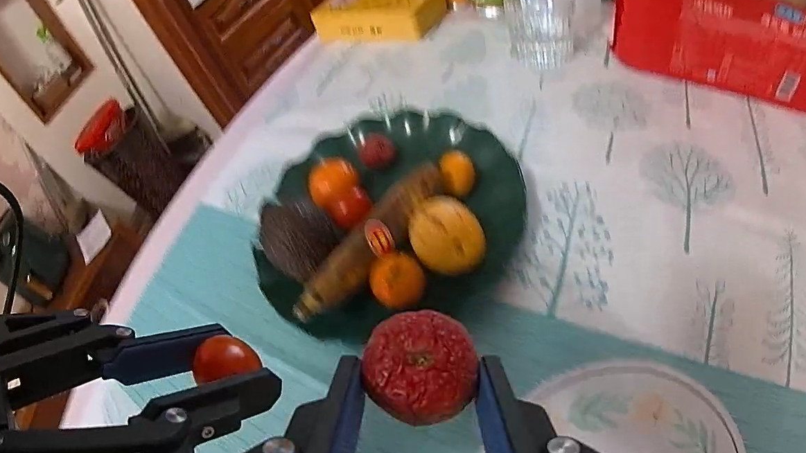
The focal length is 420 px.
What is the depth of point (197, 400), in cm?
11.9
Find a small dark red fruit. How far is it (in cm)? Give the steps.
Location: (418, 357)
Opposite edges: (362, 367), (477, 367)
Size in pixels = 477 - 362 = 115 px
Actual size ≈ 3.1 cm
Depth = focal length × actual size / size in pixels = 420 × 3.1 / 115 = 11.3 cm
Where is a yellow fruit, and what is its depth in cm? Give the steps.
Location: (445, 232)
Opposite edges: (418, 208), (475, 266)
Size in pixels = √((475 - 418)² + (266 - 208)²) = 81 px
Actual size ≈ 5.9 cm
Depth = focal length × actual size / size in pixels = 420 × 5.9 / 81 = 30.6 cm
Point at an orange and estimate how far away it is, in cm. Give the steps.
Location: (396, 276)
Opposite edges: (369, 280), (425, 280)
Size in pixels = 425 - 369 = 56 px
Actual size ≈ 4.0 cm
Depth = focal length × actual size / size in pixels = 420 × 4.0 / 56 = 30.0 cm
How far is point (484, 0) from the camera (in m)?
0.507
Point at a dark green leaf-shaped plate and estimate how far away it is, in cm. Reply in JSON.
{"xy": [423, 135], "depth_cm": 39.8}
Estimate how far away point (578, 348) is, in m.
0.282
